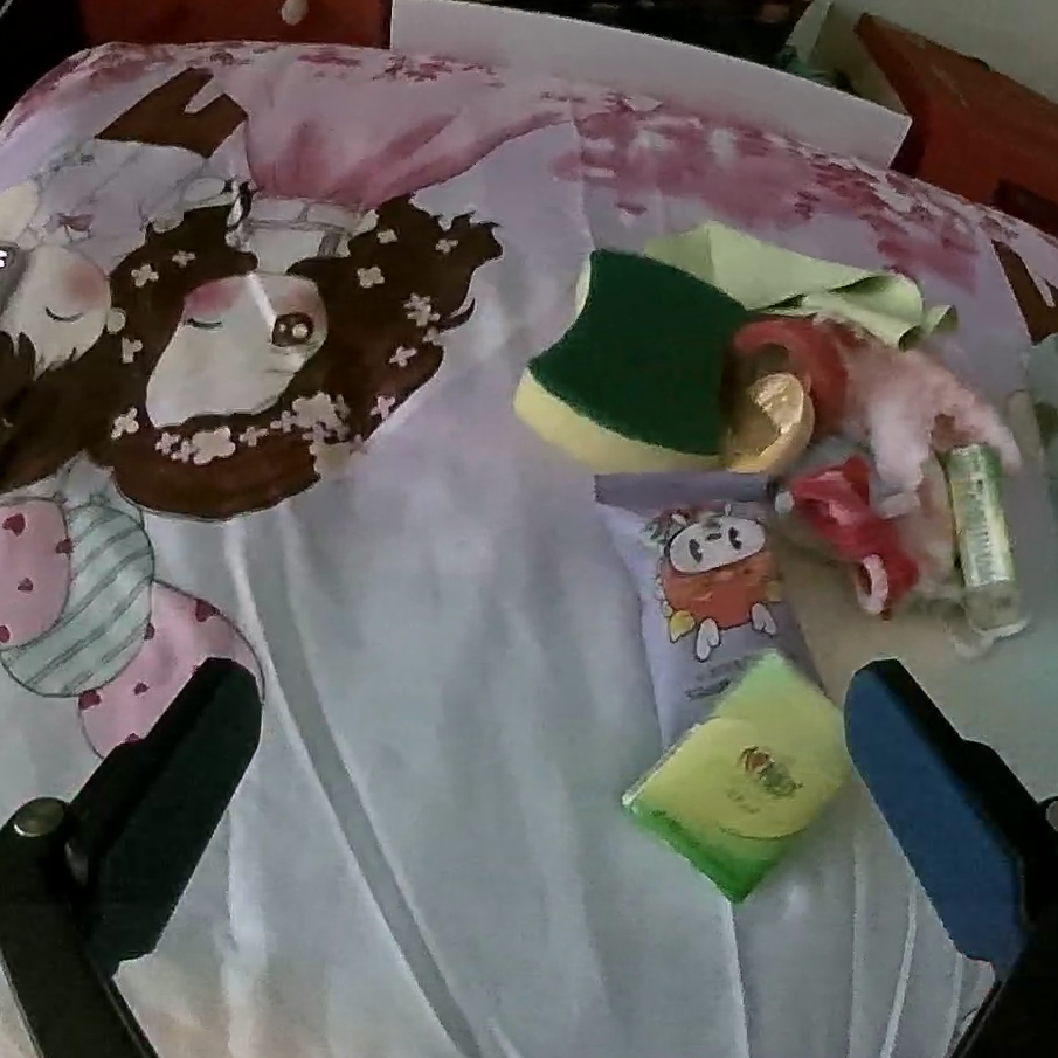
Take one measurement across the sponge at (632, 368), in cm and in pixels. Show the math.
Actual size ≈ 6.4 cm
Edges: (558, 341), (722, 401)
Size in the image = sqrt((722 - 558)^2 + (401 - 341)^2) = 175 px
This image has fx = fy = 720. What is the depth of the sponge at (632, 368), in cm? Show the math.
Depth = focal length * actual size / size in the image = 720 * 6.4 / 175 = 26.3 cm
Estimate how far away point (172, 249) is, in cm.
29.4
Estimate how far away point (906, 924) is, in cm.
18.5
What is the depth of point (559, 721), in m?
0.21
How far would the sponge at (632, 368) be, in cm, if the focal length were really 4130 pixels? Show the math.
Depth = focal length * actual size / size in the image = 4130 * 6.4 / 175 = 151.0 cm
